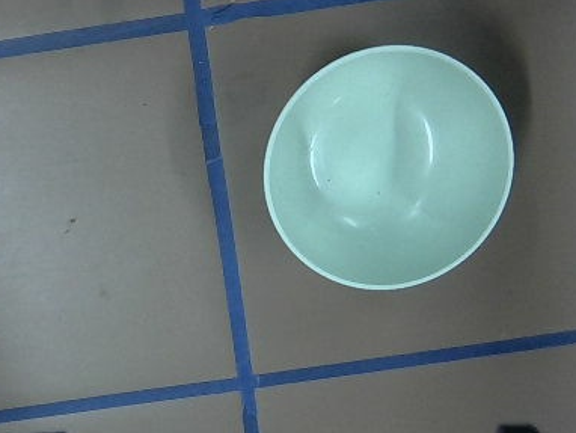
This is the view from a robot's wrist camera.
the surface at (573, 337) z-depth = 49 centimeters
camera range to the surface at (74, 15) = 39 centimeters
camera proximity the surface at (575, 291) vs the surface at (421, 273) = The surface at (421, 273)
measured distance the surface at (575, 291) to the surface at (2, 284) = 37 centimeters
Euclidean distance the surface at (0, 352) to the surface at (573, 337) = 38 centimeters
